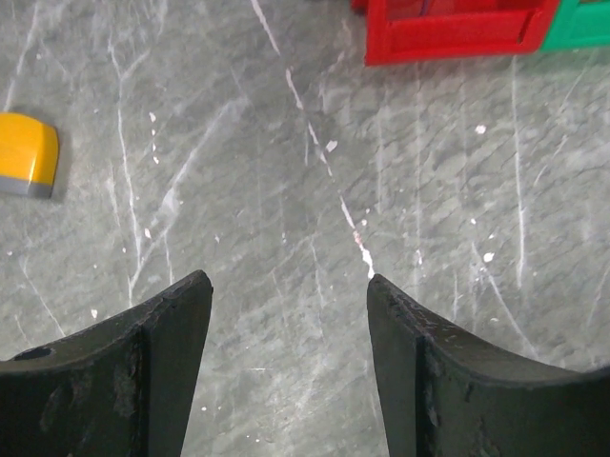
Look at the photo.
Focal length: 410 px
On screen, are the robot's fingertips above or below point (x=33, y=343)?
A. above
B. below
A
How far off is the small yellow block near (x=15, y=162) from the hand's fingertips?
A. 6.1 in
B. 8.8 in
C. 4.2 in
B
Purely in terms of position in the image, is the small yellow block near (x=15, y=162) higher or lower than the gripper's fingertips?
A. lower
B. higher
B
